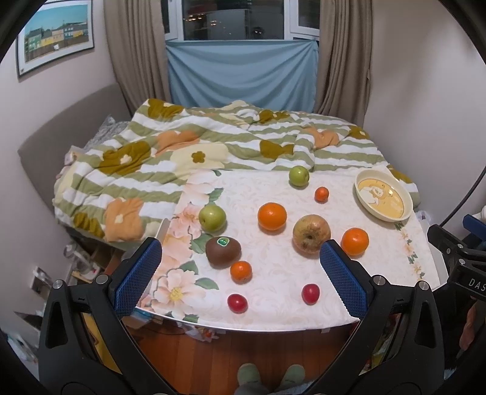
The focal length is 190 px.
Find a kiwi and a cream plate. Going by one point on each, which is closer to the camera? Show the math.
Kiwi: pixel (223, 251), depth ≈ 30.5 cm
Cream plate: pixel (383, 194), depth ≈ 42.5 cm
Comparison: 30.5 < 42.5
Answer: kiwi
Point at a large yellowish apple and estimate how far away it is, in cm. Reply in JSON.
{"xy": [311, 234], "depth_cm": 30.3}
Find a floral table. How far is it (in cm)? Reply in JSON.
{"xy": [273, 313], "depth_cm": 24.9}
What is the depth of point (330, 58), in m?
1.085
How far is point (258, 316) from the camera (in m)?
0.246
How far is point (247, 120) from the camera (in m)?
1.183
